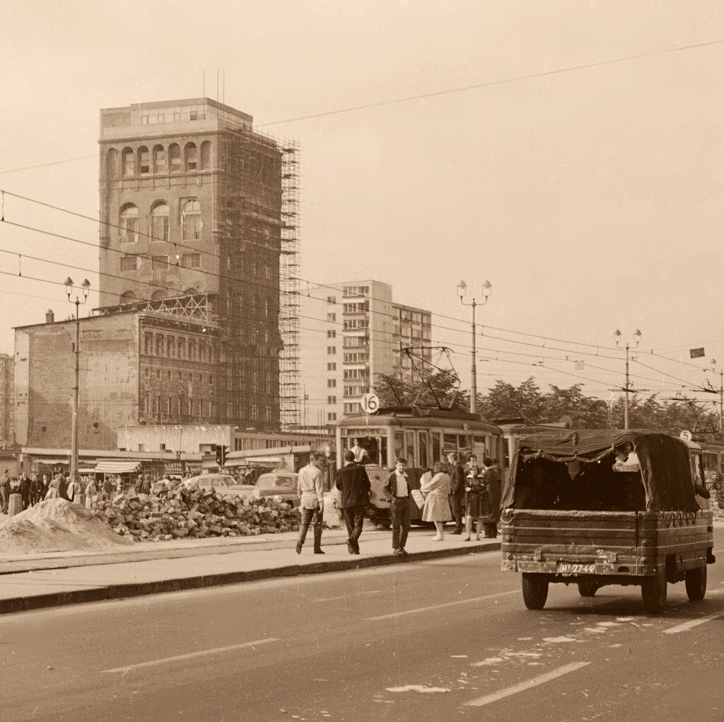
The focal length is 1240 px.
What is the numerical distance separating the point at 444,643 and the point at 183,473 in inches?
2642

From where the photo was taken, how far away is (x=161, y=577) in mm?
16609

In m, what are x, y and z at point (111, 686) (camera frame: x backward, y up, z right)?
(-8.45, -2.22, -1.71)

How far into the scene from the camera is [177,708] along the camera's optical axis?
25.2ft

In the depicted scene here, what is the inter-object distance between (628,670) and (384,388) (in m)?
69.7

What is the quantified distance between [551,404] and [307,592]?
58048 mm

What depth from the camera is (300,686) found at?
8.42 metres

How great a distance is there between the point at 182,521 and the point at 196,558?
910 cm

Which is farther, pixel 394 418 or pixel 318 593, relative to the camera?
pixel 394 418

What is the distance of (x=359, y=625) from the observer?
472 inches

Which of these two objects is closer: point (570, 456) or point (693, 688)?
point (693, 688)

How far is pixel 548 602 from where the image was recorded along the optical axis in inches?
570

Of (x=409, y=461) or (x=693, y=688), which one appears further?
(x=409, y=461)

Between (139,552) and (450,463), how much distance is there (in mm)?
8740

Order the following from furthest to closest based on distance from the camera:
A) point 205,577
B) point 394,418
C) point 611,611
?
1. point 394,418
2. point 205,577
3. point 611,611

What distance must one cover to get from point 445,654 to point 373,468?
22.7 meters

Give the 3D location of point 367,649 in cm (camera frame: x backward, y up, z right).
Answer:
(-1024, -239, 4)

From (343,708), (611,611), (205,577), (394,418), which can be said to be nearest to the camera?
(343,708)

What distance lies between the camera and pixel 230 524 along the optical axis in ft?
102

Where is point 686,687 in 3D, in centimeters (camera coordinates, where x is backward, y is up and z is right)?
(-847, -224, 223)

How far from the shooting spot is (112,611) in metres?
13.6

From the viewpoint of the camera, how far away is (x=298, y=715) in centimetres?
738

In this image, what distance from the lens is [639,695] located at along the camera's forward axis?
816cm
